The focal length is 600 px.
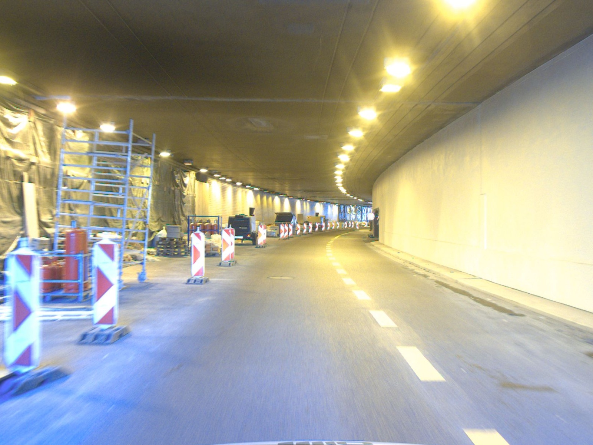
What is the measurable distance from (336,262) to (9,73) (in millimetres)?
12540

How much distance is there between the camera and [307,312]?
1014cm

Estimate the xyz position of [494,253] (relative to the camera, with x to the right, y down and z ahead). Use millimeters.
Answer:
(4813, 725, 14548)

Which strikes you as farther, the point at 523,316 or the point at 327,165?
the point at 327,165

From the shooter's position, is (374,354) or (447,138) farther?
(447,138)

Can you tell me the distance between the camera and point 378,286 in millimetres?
14234

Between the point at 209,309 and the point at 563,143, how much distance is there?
6.94m

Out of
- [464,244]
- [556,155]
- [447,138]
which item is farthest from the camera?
[447,138]

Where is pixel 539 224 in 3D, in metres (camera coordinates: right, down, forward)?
(4.84, 0.03, 11.97)

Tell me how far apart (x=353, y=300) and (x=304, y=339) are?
13.3 feet

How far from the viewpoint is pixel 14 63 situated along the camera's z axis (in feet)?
40.1

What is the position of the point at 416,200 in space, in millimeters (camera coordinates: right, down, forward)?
(4968, -889, 24866)

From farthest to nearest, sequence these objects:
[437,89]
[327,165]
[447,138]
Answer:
[327,165] → [447,138] → [437,89]

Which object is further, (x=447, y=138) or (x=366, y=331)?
(x=447, y=138)

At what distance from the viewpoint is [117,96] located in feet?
50.2

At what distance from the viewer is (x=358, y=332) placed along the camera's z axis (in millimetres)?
8257

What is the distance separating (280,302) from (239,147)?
15543 mm

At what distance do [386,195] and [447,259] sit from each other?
1713cm

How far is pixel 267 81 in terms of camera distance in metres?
13.3

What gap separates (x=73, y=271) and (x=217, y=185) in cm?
3324

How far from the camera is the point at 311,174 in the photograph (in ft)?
134

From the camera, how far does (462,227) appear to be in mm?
17491

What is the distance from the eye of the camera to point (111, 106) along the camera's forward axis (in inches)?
658
